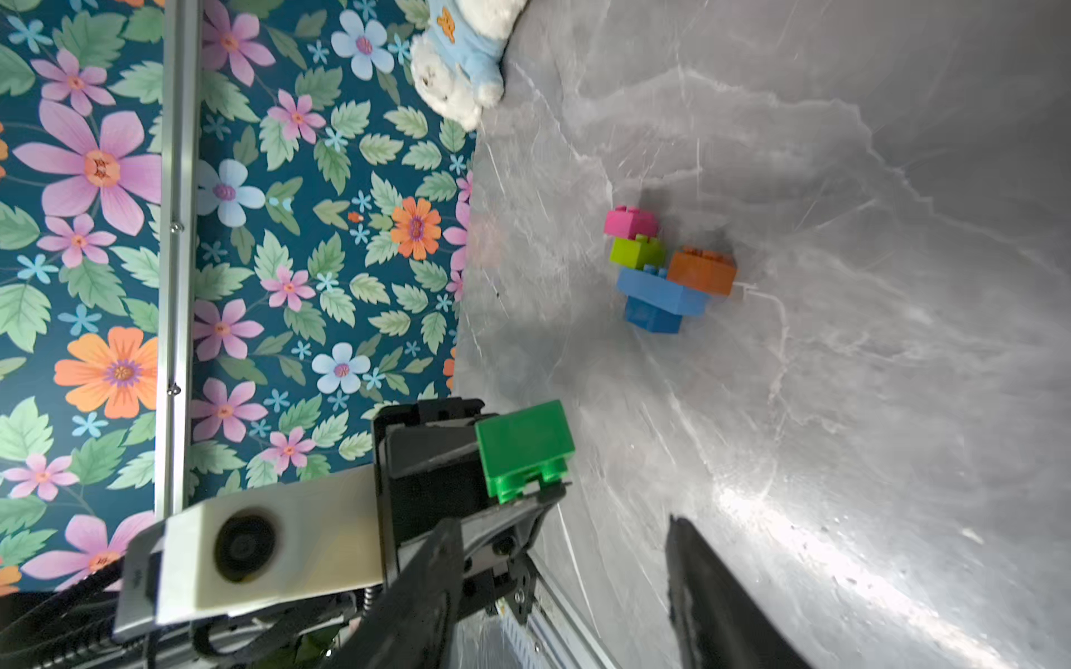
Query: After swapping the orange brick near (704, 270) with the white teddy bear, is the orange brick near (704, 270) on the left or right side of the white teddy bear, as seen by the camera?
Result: left
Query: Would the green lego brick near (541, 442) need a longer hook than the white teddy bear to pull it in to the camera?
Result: no
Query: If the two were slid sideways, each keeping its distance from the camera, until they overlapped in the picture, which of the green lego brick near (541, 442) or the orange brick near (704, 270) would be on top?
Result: the green lego brick
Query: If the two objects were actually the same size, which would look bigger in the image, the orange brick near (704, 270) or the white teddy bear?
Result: the orange brick
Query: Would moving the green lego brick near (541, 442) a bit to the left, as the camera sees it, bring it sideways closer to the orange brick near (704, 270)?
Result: no
